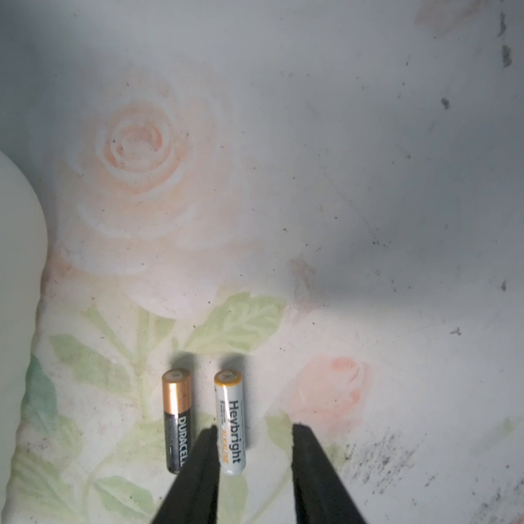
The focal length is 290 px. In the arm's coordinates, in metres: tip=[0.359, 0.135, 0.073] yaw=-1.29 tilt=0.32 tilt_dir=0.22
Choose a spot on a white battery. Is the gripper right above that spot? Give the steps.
White battery: pixel (228, 379)
Going straight down, the gripper lands at: (245, 354)
Offset right in the picture: about -0.009 m
Offset up in the picture: about -0.008 m
Picture right, in the arm's axes = (cos(yaw), sin(yaw)) = (cos(-1.29), sin(-1.29)) = (0.277, -0.961)
Picture up, in the arm's axes = (-sin(yaw), cos(yaw)) = (0.961, 0.277)
Move = offset right * picture right + offset up * picture up = -0.009 * (0.277, -0.961) + (-0.008) * (0.961, 0.277) = (-0.010, 0.006) m
New position = tip + move = (0.359, 0.135) + (-0.010, 0.006) = (0.349, 0.141) m
Distance to move = sqrt((-0.010)^2 + 0.006^2) = 0.012 m
Lined up (within 0.02 m)? 0.012 < 0.02, so yes
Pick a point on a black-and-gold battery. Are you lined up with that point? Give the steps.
Black-and-gold battery: pixel (175, 377)
Going straight down, the gripper lands at: (245, 354)
Offset right in the picture: about -0.034 m
Offset up in the picture: about -0.007 m
Picture right, in the arm's axes = (cos(yaw), sin(yaw)) = (cos(-1.29), sin(-1.29)) = (0.277, -0.961)
Picture up, in the arm's axes = (-sin(yaw), cos(yaw)) = (0.961, 0.277)
Move = offset right * picture right + offset up * picture up = -0.034 * (0.277, -0.961) + (-0.007) * (0.961, 0.277) = (-0.016, 0.031) m
New position = tip + move = (0.359, 0.135) + (-0.016, 0.031) = (0.343, 0.166) m
Distance to move = sqrt((-0.016)^2 + 0.031^2) = 0.035 m
Lined up (within 0.02 m)? 0.035 >= 0.02, so no
